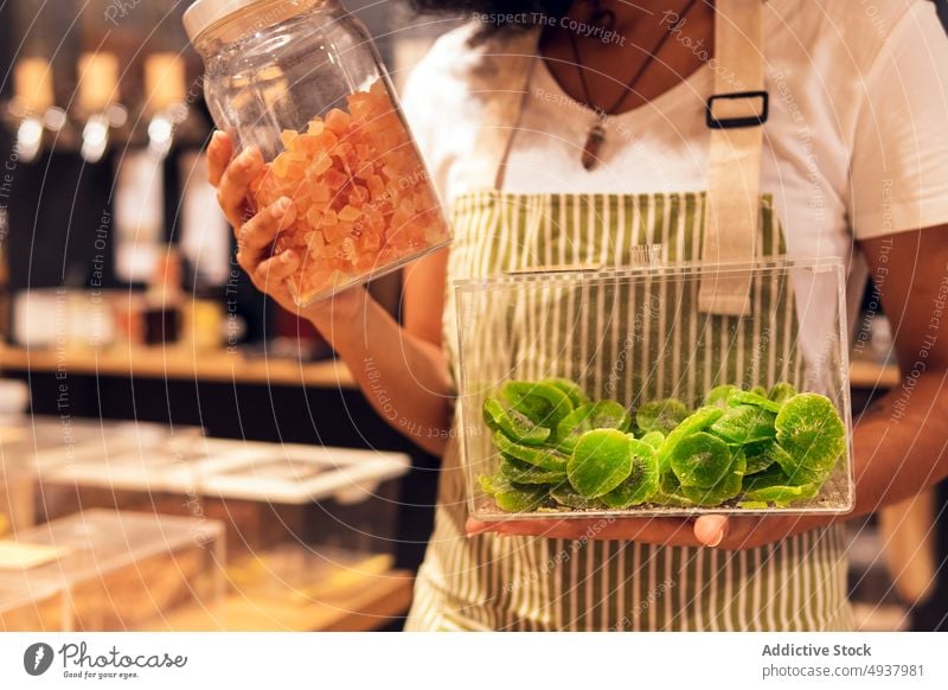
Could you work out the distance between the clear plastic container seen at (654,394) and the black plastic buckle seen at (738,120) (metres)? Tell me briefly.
Roughly 0.23 metres in a straight line.
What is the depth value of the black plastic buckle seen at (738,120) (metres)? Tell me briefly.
Around 1.21 metres.
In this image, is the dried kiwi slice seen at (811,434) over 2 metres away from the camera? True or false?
false
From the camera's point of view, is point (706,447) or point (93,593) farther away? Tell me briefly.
Probably point (93,593).
